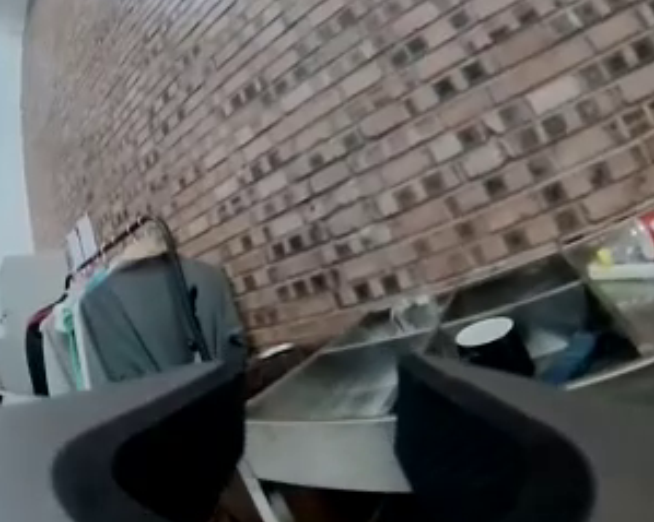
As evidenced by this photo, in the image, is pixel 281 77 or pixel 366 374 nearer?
pixel 366 374

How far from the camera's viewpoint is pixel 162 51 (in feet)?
3.44

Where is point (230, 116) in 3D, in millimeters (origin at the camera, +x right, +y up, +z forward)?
(-304, 443, 928)

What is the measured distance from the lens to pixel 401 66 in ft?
2.15

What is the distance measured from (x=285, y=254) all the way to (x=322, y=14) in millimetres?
675

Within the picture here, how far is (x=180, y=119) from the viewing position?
105.1 centimetres

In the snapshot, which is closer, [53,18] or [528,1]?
[528,1]

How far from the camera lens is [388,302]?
2.615ft

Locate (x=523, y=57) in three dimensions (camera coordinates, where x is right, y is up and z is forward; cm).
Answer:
(41.1, 39.7, 52.8)

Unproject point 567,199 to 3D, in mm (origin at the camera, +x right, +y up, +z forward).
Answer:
(476, 102, 559)

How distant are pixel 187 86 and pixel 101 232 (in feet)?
3.22

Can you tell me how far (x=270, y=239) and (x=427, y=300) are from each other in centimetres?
49.6

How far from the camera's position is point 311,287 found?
2.951 feet

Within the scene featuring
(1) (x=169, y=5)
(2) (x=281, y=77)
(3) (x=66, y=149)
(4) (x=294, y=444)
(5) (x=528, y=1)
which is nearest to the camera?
(4) (x=294, y=444)

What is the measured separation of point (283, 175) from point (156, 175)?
0.64m

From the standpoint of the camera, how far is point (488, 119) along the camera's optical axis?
59.5 cm

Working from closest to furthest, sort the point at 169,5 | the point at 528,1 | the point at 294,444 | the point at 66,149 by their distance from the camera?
the point at 294,444 < the point at 528,1 < the point at 169,5 < the point at 66,149

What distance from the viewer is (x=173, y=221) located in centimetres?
116.1

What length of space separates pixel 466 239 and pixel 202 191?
32.97 inches

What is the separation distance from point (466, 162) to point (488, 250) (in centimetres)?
19.1

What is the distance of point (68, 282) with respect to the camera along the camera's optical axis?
52.31 inches

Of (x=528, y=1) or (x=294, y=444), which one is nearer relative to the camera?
(x=294, y=444)

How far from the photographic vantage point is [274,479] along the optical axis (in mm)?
345
